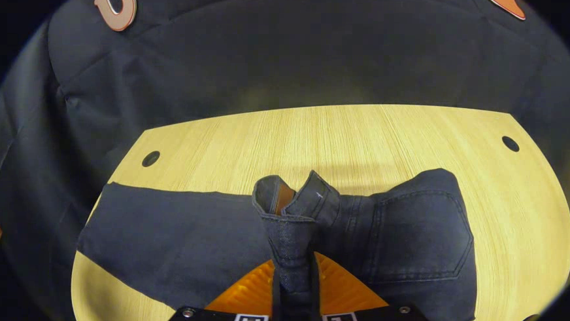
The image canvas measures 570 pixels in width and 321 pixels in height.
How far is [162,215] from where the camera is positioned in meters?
0.285

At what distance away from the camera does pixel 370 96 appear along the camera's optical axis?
1.316ft

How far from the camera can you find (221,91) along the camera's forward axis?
1.451 feet

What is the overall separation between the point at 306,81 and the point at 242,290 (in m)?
0.407

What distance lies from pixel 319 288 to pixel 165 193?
1.073ft

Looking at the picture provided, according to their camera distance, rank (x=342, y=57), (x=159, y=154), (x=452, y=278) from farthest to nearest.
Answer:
(x=159, y=154), (x=342, y=57), (x=452, y=278)

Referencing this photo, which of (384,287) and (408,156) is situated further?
(408,156)

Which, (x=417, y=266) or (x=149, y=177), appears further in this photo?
(x=149, y=177)

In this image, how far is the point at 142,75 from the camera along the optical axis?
41.2cm

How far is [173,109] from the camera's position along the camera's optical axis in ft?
1.644

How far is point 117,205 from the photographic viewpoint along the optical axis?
32.3 cm

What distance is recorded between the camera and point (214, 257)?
8.34 inches

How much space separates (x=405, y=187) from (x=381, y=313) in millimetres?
157

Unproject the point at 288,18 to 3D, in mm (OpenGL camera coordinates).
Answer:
(4, 275, -281)

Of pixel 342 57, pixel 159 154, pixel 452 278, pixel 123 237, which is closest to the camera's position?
pixel 452 278

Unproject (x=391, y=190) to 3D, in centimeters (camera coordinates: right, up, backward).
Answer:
(10.9, -3.4, -19.3)

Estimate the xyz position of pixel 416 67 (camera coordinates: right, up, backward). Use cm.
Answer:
(25.4, 21.2, -31.3)

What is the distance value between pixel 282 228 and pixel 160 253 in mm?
224

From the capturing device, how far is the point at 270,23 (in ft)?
0.963

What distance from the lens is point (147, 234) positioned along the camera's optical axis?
0.258 meters

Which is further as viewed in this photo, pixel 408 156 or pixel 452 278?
pixel 408 156

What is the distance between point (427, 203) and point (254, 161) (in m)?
0.269

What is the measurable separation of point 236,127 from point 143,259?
1.126ft
